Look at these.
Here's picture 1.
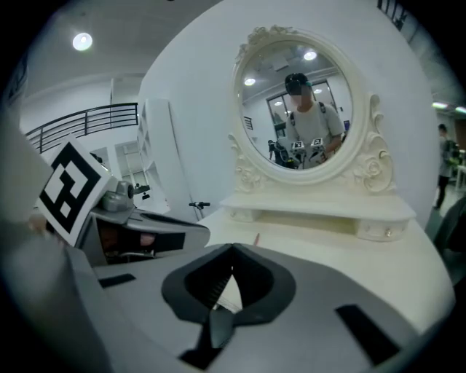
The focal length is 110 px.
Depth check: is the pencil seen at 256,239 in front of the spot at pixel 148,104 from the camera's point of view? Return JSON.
{"result": true}
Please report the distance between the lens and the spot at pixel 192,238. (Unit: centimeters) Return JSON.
{"result_cm": 11.4}
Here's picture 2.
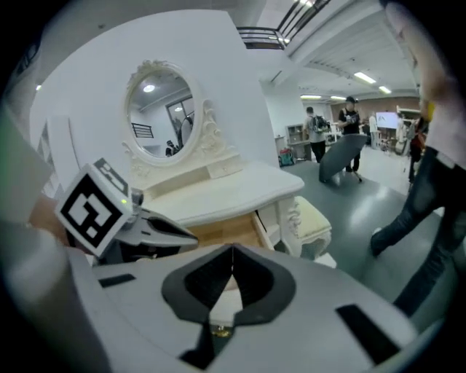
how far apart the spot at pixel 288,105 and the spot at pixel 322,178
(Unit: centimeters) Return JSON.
{"result_cm": 304.6}
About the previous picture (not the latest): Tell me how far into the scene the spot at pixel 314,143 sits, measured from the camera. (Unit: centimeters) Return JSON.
{"result_cm": 33.4}
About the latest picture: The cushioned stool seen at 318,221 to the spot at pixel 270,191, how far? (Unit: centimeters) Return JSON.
{"result_cm": 49.3}
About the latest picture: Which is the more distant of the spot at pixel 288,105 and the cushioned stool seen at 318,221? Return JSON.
{"result": "spot at pixel 288,105"}
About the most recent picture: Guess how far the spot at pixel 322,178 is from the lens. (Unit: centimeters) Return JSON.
{"result_cm": 140.3}
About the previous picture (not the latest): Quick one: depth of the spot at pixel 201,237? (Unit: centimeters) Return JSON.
{"result_cm": 12.5}
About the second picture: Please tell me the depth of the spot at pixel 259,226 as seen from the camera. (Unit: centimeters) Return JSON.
{"result_cm": 26.9}
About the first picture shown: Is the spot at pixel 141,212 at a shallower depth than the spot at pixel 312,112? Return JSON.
{"result": true}
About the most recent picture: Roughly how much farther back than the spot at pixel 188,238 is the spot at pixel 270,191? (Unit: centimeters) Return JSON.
{"result_cm": 12.1}
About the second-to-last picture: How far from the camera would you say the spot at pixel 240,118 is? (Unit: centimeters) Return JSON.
{"result_cm": 47.4}
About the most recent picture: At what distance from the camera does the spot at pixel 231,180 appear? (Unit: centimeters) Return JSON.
{"result_cm": 46.8}
